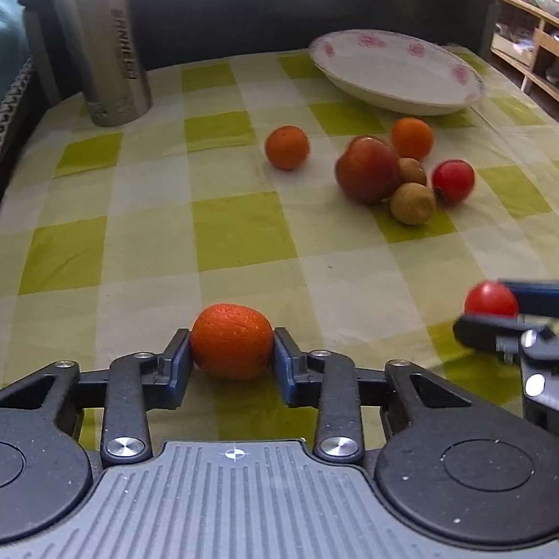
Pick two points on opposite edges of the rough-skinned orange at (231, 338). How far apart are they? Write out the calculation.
Real size ≈ 3.1 cm
Endpoints: (229, 379), (234, 304)
Size in pixels = sqrt((234 - 229)^2 + (379 - 304)^2) = 75 px
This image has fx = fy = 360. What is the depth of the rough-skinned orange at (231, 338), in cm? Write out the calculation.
Depth = focal length * real size / size in pixels = 360 * 3.1 / 75 = 14.9 cm
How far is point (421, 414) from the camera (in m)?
0.066
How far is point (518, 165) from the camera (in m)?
0.239
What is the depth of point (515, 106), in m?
0.295
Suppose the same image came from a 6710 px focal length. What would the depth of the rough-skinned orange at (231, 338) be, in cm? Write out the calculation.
Depth = focal length * real size / size in pixels = 6710 * 3.1 / 75 = 277.3 cm
